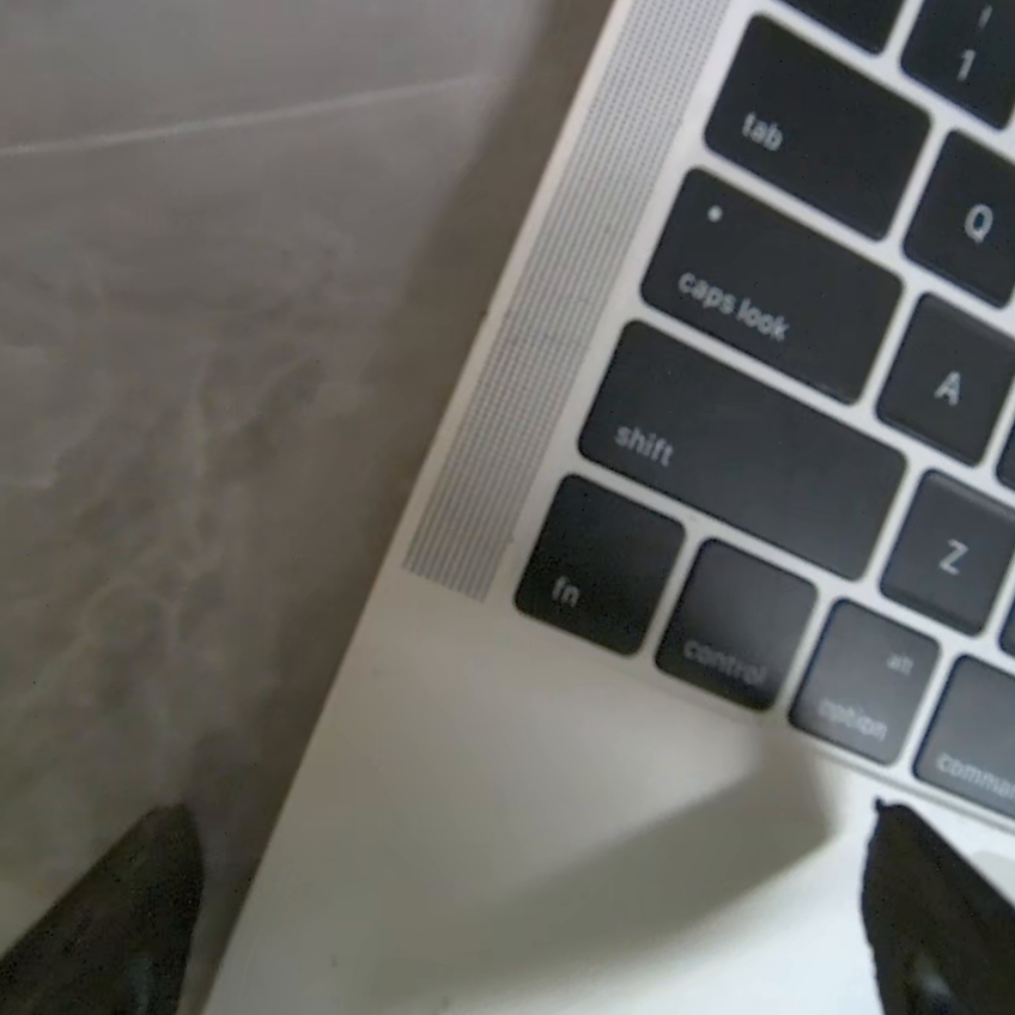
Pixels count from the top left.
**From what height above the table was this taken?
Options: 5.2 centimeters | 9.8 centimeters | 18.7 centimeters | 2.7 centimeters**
9.8 centimeters

